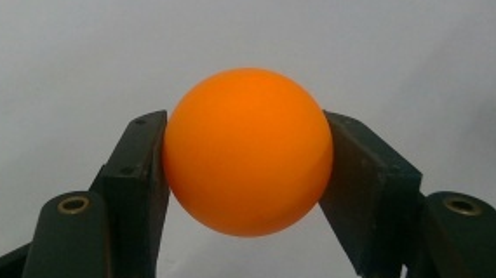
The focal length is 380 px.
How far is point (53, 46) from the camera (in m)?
0.223
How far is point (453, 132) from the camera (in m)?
0.238
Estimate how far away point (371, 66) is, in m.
0.255
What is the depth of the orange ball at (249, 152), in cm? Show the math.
True size ~ 3.9 cm
Edge pixels: (164, 152), (331, 152)
Size in pixels = 331 - 164 = 167 px
Distance = focal length * true size / size in pixels = 380 * 3.9 / 167 = 8.9 cm
